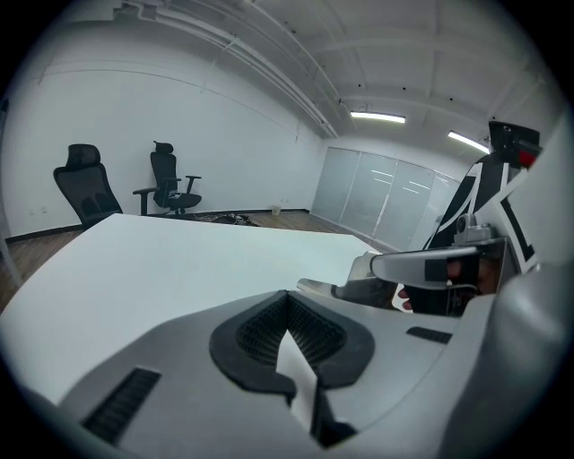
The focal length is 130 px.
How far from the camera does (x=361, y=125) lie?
3.236 meters

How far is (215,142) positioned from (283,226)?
2036 millimetres

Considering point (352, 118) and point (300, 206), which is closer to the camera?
point (352, 118)

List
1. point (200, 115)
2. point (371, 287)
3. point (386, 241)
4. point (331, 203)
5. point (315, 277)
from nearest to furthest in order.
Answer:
point (371, 287) < point (315, 277) < point (200, 115) < point (386, 241) < point (331, 203)

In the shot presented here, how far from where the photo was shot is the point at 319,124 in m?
3.119

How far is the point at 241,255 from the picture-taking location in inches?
10.69

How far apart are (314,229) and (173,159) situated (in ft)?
9.987

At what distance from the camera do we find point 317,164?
14.251 feet

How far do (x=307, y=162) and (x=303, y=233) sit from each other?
400.3cm

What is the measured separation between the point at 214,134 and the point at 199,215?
1.415 metres

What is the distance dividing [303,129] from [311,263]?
4033 mm

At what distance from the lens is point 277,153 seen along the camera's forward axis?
2950 millimetres

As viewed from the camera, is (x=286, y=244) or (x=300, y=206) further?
(x=300, y=206)

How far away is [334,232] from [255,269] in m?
3.486

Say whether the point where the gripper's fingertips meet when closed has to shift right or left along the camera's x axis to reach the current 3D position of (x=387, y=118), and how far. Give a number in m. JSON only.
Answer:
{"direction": "right", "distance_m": 2.175}

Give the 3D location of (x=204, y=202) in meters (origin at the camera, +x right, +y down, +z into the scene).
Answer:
(-1.424, -0.436, 2.170)

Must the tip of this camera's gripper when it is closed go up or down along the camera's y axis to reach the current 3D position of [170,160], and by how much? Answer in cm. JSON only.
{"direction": "up", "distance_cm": 96.3}

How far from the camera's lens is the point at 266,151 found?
2696 millimetres

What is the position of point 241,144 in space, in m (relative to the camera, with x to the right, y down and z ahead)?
(-0.814, -1.530, 2.230)

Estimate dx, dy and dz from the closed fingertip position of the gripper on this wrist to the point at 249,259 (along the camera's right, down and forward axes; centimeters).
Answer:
(-8.1, 1.4, 15.9)

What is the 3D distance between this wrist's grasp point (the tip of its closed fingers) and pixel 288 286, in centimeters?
13.1

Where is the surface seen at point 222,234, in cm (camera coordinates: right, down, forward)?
(-16.0, 2.0, 32.7)

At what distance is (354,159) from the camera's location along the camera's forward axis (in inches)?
141.64

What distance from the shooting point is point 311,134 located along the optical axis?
3.516 metres

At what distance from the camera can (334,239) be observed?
50.5 cm

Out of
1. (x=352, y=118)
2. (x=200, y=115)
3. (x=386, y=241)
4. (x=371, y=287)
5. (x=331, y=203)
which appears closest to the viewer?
(x=371, y=287)
